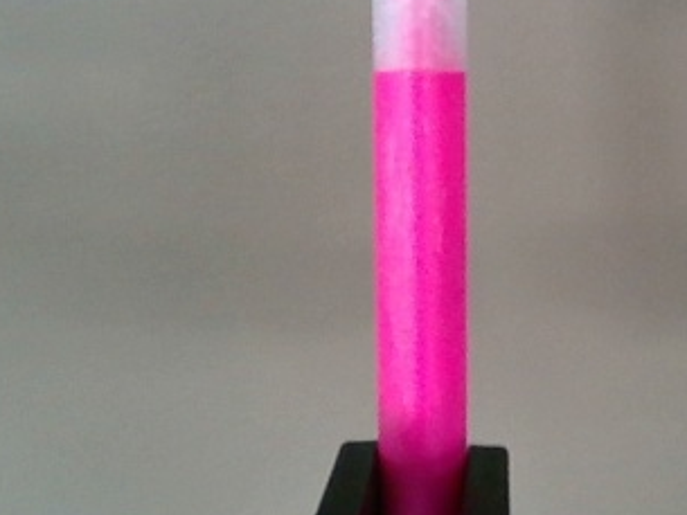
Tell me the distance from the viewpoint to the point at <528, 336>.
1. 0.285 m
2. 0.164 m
1
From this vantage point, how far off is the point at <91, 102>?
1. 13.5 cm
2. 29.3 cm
2
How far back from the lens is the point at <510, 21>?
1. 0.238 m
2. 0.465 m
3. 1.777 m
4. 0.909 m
1
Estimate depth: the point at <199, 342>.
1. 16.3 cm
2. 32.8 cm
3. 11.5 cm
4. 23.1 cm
2
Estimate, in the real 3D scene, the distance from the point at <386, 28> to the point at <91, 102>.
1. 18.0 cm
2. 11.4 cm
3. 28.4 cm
1
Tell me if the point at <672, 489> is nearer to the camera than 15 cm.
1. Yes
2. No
2
